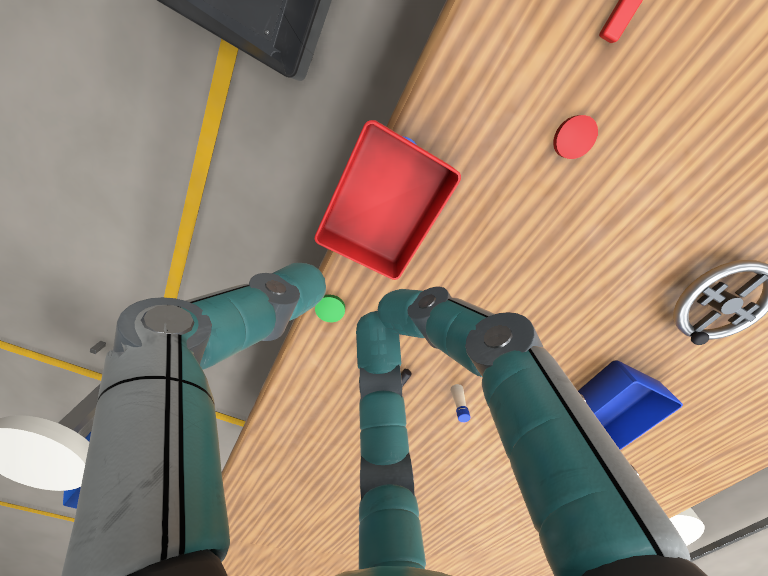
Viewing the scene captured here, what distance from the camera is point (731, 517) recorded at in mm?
2164

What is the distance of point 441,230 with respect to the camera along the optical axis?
408 mm

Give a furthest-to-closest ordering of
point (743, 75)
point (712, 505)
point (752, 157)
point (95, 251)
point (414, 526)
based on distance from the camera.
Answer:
point (712, 505) > point (95, 251) > point (752, 157) > point (743, 75) > point (414, 526)

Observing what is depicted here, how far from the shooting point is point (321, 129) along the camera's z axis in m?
1.03

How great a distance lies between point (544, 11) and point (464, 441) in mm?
648

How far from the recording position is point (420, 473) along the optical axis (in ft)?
2.18

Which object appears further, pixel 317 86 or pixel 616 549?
pixel 317 86

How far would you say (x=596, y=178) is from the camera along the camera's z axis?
1.232 ft

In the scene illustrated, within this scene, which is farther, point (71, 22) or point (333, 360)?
point (71, 22)

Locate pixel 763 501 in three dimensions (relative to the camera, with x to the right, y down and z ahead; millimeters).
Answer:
(2506, 1410, 2066)

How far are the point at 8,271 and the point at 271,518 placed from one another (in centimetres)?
152.2

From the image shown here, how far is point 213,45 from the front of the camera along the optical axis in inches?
36.51

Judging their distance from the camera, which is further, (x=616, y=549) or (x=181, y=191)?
(x=181, y=191)

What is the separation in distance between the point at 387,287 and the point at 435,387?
215mm

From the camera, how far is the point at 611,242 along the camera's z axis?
1.359ft

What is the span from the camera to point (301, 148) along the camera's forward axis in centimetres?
106.0

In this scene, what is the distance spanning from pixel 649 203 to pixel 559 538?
18.93 inches

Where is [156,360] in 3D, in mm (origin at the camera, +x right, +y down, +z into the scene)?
(-44, 14, 61)

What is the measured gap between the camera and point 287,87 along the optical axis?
97.6cm

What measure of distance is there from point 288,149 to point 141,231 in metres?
0.68

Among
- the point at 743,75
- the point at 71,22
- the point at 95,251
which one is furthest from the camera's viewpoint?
the point at 95,251

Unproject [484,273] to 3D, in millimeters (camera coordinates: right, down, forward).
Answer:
(141, -20, 438)

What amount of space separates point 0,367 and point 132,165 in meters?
1.39
